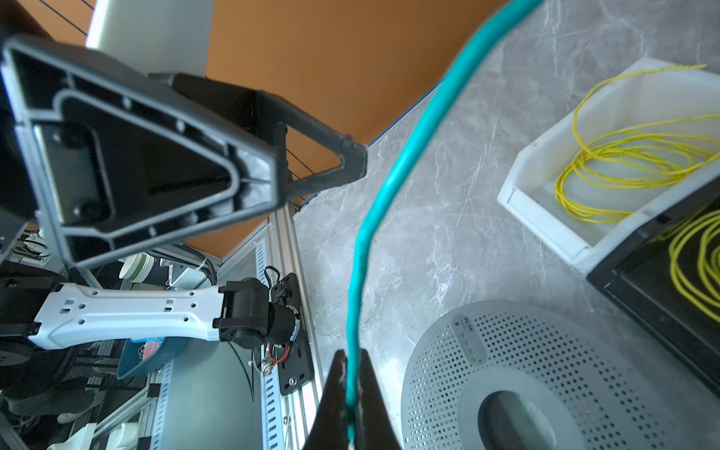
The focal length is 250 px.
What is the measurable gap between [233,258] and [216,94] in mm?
668

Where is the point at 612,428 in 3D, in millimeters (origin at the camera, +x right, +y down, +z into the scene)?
(186, 140, 180)

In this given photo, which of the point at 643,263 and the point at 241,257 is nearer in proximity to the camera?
the point at 643,263

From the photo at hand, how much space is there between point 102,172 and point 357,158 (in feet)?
0.331

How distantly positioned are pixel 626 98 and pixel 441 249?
0.837 ft

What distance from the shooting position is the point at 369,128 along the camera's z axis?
612mm

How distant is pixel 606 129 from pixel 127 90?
0.436 m

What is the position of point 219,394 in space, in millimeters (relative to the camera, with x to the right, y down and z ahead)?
(-269, 340, 517)

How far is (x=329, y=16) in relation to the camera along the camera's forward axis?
44.8cm

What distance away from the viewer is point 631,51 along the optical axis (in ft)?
1.125

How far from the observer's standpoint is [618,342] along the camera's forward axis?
0.239m

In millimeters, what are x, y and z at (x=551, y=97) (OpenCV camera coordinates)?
(301, -169, 380)

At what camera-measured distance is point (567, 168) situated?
12.40 inches

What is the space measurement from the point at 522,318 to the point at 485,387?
0.068 m

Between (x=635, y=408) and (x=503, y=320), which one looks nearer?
(x=635, y=408)

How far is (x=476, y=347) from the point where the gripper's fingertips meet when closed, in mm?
205

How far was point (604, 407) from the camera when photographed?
185 millimetres

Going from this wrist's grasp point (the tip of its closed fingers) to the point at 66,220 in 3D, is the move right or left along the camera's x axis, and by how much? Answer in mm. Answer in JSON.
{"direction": "left", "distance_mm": 91}

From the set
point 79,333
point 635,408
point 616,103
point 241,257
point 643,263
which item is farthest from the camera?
point 241,257

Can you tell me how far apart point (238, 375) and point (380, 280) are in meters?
0.354

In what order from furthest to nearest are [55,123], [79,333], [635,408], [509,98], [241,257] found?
[241,257] → [509,98] → [79,333] → [635,408] → [55,123]

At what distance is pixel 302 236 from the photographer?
58.2 centimetres

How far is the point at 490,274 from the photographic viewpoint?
326 mm

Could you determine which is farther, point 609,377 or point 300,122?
point 609,377

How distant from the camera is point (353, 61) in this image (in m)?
0.506

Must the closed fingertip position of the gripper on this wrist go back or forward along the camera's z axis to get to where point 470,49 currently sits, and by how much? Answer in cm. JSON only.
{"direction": "back", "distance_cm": 4.7}

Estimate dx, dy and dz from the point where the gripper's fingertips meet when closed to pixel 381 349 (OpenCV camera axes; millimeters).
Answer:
(45, 128, 271)
